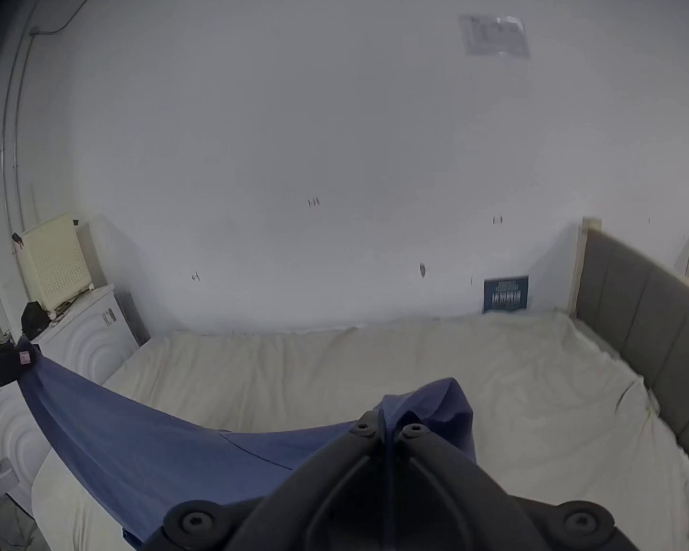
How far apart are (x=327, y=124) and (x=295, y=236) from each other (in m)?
0.397

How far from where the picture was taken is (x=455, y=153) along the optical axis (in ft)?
2.446

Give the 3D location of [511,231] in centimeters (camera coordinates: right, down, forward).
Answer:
(55.5, -15.9, 78.9)

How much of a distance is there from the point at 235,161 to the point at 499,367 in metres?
1.090

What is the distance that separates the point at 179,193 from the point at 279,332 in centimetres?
73.5

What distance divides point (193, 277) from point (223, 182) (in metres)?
0.473

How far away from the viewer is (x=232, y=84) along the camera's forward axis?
0.793m

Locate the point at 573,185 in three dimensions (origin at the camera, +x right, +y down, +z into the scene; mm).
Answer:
(759, -331, 665)

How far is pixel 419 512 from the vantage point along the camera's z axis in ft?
0.198

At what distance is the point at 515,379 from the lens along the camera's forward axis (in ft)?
1.812

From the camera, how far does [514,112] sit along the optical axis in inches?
25.34

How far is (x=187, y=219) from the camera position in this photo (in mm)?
1043

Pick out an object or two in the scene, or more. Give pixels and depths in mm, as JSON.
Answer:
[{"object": "bed", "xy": [277, 374], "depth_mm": 803}]

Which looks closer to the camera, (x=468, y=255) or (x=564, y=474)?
(x=564, y=474)

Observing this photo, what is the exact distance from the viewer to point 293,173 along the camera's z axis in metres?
0.880

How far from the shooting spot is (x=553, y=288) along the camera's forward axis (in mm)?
818

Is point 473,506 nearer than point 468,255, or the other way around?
point 473,506

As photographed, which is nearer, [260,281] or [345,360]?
[345,360]
